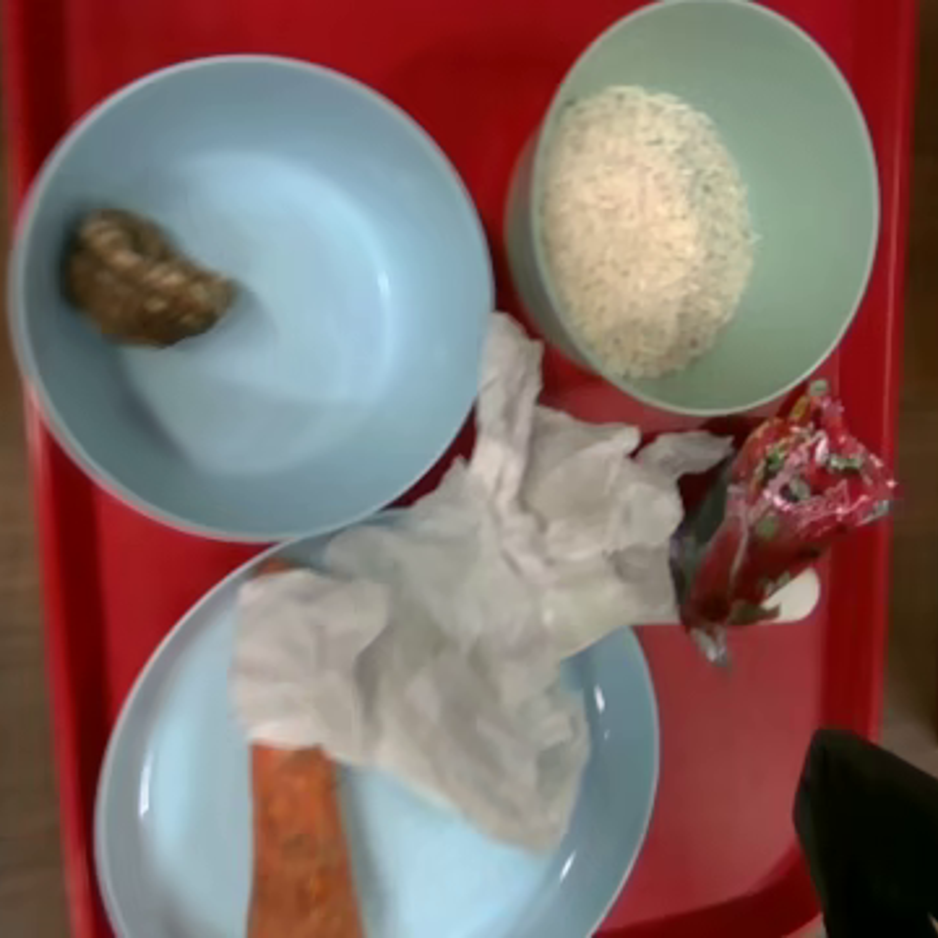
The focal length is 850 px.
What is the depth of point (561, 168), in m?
0.262
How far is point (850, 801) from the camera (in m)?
0.085
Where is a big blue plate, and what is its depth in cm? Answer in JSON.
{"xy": [160, 809], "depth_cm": 26.3}
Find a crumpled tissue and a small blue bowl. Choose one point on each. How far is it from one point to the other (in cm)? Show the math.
Crumpled tissue: at (446, 613), depth ≈ 24.2 cm
Small blue bowl: at (340, 287), depth ≈ 25.9 cm
Difference across the image ≈ 10.2 cm
Depth difference = 25.9 - 24.2 = 1.7 cm
Distance = sqrt(difference across the image^2 + depth difference^2) = sqrt(10.2^2 + 1.7^2) = 10.3 cm
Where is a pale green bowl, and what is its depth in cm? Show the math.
Position in the image: (822, 157)
Edge pixels: (545, 119), (864, 291)
Size in pixels = sqrt((864 - 545)^2 + (291 - 119)^2) = 362 px
Physical size ≈ 11.4 cm
Depth = focal length * physical size / size in pixels = 850 * 11.4 / 362 = 26.8 cm
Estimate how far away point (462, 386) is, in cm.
23.1
